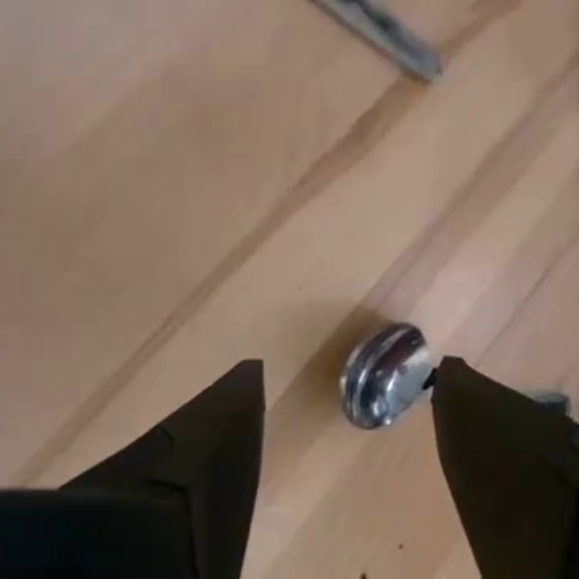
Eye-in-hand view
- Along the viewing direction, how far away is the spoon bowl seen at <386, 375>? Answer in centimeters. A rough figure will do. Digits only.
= 17
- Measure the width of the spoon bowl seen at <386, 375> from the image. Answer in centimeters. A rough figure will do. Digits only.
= 4
